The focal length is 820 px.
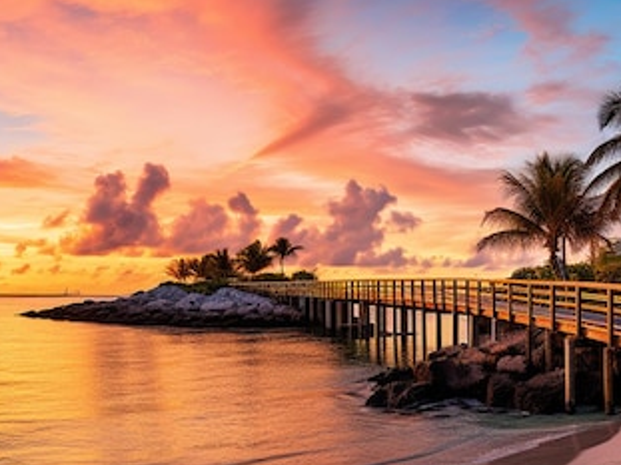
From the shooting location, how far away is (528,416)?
1829cm

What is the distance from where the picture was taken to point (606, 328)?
60.0 feet

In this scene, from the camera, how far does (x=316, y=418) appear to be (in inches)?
782

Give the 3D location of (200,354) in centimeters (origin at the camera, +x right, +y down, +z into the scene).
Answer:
(-542, 601, 4004)

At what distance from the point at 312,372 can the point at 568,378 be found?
14.3m

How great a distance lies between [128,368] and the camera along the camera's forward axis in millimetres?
34053

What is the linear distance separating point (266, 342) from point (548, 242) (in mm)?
17925

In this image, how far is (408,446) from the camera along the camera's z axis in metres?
15.7

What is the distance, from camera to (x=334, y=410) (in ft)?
68.9

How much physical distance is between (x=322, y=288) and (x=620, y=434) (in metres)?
45.3

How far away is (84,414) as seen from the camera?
857 inches

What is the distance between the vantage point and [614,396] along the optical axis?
1793 centimetres

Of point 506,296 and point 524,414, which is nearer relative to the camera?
point 524,414

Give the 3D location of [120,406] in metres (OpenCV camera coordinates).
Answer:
(-5.46, 5.01, 23.15)

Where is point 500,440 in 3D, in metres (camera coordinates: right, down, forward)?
(3.49, 3.86, 15.68)

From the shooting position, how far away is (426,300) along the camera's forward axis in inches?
1419

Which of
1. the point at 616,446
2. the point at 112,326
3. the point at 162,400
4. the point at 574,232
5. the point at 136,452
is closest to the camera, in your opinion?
the point at 616,446

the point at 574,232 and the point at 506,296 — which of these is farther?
the point at 574,232

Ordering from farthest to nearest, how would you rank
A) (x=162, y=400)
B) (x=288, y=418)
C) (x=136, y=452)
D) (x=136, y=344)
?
1. (x=136, y=344)
2. (x=162, y=400)
3. (x=288, y=418)
4. (x=136, y=452)

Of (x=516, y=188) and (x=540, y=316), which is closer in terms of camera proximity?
(x=540, y=316)

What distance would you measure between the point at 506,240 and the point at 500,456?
76.1ft

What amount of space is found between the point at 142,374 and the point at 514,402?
16.7m

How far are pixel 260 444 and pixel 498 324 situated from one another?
1978 cm
